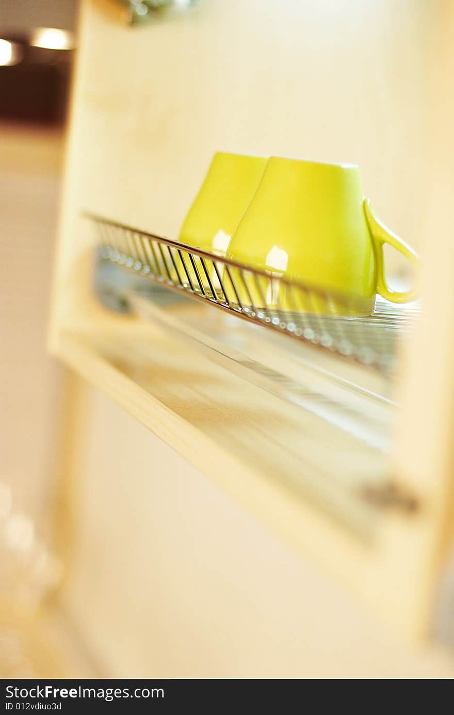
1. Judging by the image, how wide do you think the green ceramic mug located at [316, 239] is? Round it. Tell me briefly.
Roughly 9 cm.
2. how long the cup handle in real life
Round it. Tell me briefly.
Maybe 7 cm.
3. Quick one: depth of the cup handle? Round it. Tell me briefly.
71 cm.
